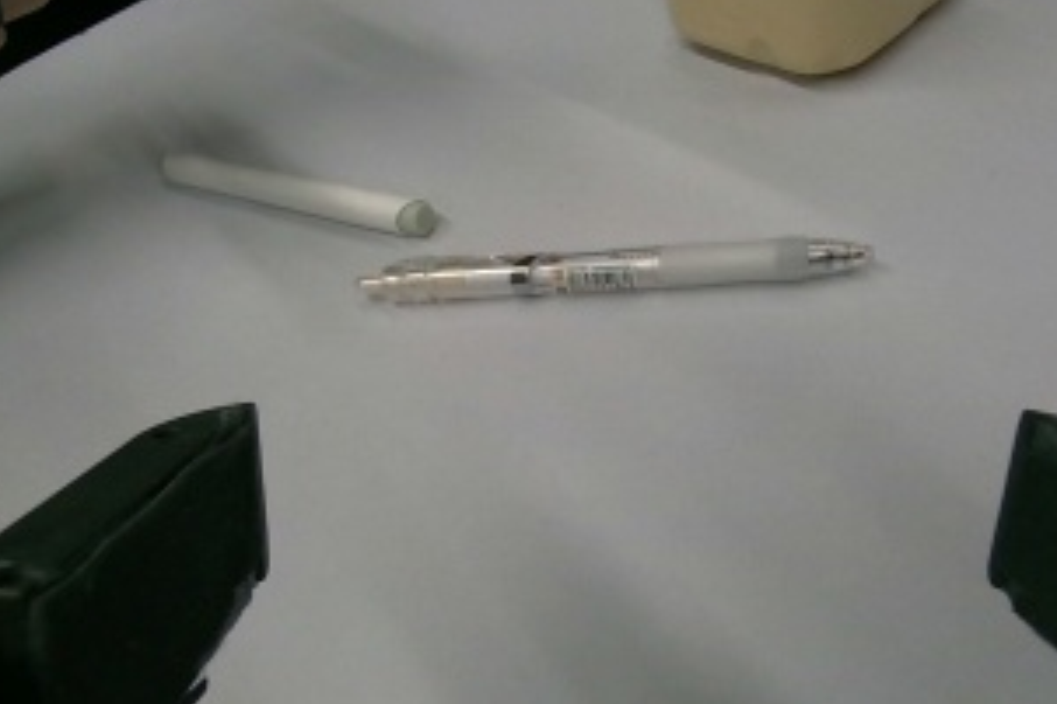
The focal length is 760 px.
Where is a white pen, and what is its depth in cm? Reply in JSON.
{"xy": [789, 257], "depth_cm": 19.5}
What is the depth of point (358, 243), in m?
0.261
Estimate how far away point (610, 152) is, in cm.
25.2
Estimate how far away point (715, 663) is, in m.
0.147
